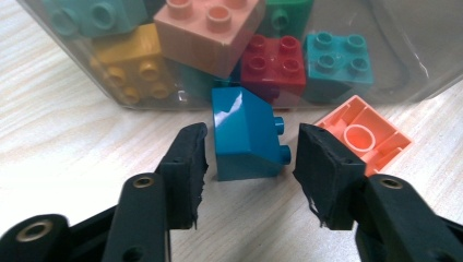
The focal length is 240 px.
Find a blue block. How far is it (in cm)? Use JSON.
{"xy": [248, 133], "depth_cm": 9.2}
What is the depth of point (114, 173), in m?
0.12
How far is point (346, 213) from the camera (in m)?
0.07
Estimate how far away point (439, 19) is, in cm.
8.1
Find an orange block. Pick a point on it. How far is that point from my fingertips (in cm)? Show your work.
Where the fingertips would meet: pixel (251, 147), depth: about 11.4 cm
Orange block: pixel (364, 133), depth: about 9.8 cm
Forward = object depth - fingertip depth = 9.8 - 11.4 = -1.6 cm
Right of the fingertips: about 4.6 cm
Down from the fingertips: about -0.6 cm
Straight-line distance = sqrt(forward^2 + right^2 + down^2) = sqrt((-1.6)^2 + 4.6^2 + (-0.6)^2) = 4.9 cm
